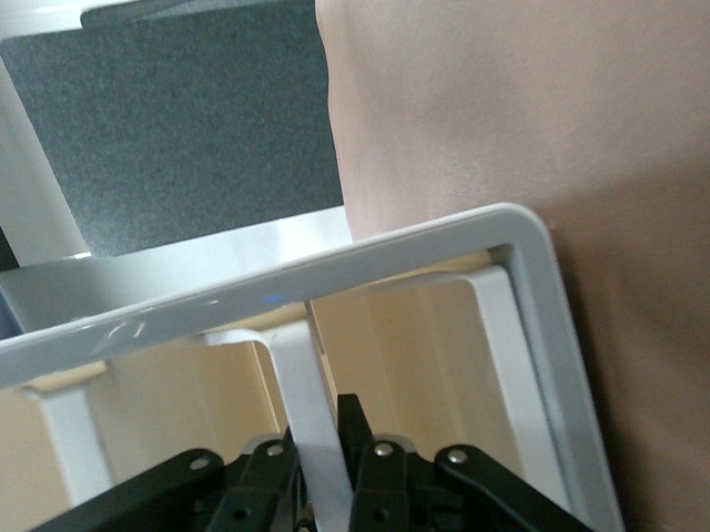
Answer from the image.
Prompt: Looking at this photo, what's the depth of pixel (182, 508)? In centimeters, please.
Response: I'd estimate 10.2 cm.

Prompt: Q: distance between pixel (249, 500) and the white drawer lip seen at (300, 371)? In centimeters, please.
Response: 4.0 cm or so.

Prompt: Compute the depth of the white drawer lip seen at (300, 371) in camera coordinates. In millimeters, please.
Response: Roughly 124 mm from the viewpoint.

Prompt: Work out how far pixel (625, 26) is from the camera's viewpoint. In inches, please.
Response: 4.0 in, roughly.

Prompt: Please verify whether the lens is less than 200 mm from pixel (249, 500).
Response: Yep

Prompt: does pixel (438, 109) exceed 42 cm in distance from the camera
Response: Nope

